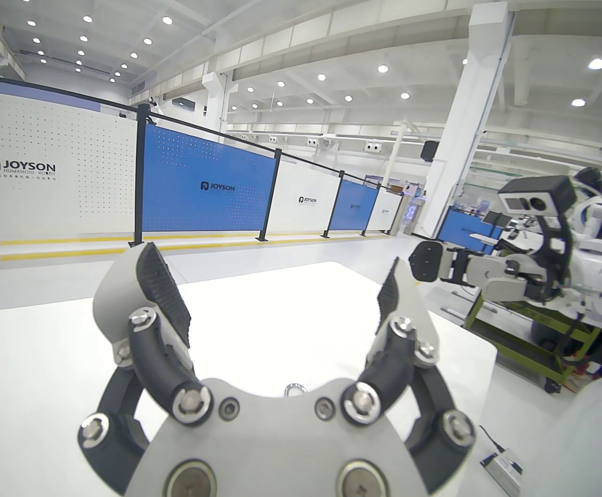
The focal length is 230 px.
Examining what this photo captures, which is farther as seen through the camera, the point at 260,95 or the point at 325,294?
the point at 260,95

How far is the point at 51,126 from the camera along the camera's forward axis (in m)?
1.38

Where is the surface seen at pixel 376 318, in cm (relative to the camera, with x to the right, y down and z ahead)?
(25.4, 18.6, 61.6)

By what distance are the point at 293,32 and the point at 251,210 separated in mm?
5789

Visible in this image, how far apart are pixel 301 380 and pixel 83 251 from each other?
2056 mm

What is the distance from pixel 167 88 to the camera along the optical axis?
751.3 centimetres

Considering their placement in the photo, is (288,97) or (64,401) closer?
(64,401)

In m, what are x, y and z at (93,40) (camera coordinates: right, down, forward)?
(-5.777, -6.342, 5.966)

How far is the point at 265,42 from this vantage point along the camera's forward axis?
5868 mm

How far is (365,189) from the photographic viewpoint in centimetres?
425.2

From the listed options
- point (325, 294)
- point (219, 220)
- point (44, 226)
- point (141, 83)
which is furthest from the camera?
point (141, 83)

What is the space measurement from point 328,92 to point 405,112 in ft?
7.57

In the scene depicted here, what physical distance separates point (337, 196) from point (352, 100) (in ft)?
15.10

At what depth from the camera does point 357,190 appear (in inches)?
161.79

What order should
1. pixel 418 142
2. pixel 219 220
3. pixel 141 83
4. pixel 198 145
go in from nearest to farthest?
pixel 198 145 < pixel 219 220 < pixel 418 142 < pixel 141 83

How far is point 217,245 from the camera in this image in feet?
7.95

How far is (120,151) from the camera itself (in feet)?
5.61

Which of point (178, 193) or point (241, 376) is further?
point (178, 193)

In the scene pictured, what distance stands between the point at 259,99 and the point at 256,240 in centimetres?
667.2

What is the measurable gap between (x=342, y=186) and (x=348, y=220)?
752 mm

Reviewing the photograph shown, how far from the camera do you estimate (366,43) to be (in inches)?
207.76

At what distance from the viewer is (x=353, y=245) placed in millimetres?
3810

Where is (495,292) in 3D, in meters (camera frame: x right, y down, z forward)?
(0.241, 0.047, 0.244)
